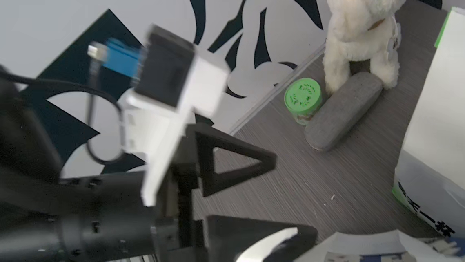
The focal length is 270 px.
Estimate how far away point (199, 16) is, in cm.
47.3
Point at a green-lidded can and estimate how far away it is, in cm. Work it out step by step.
Position in the image: (303, 93)
Edge pixels: (291, 113), (316, 81)
Size in the image = sqrt((316 - 291)^2 + (113 - 81)^2) = 41 px
True size ≈ 7.1 cm
Distance = focal length * true size / size in the image = 270 * 7.1 / 41 = 46.8 cm
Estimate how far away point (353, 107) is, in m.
0.457
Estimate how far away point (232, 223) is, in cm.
16.2
